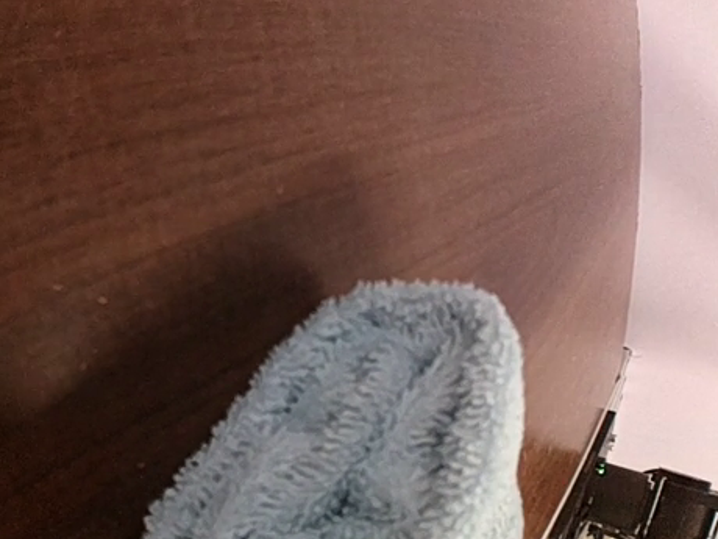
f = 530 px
The straight-line distance between the surface at 483,227 and the surface at 350,471 is 10.7 cm.
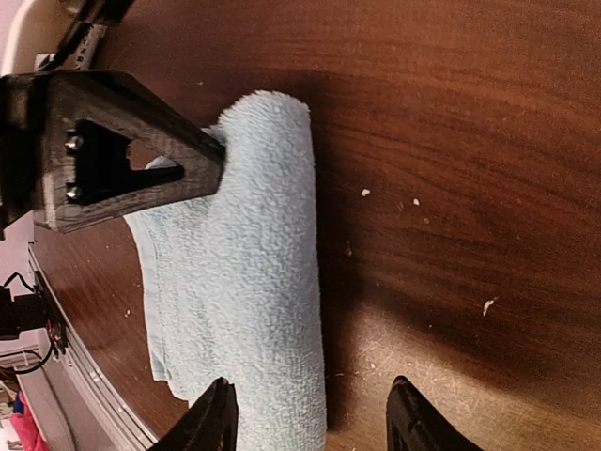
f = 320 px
The straight-line distance between the surface at 160,242 and the surface at 69,267 is 28.5 cm.
